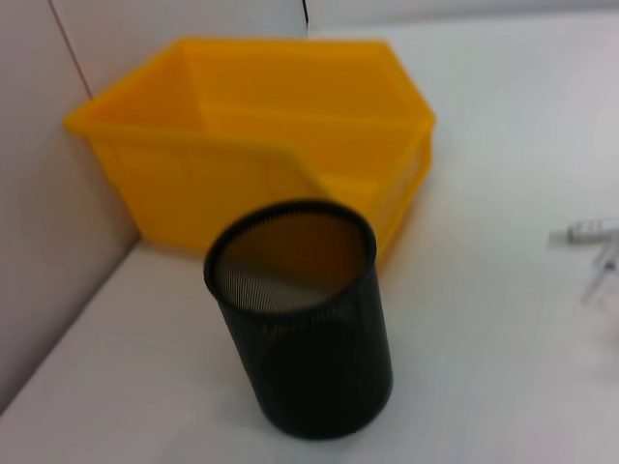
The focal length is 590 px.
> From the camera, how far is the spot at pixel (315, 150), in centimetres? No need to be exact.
49 centimetres
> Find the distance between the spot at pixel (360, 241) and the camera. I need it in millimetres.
292 millimetres
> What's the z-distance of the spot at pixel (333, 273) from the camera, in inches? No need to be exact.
13 inches
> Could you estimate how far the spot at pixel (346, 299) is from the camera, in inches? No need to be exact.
10 inches
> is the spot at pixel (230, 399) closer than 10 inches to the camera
No
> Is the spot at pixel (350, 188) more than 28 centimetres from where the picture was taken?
Yes
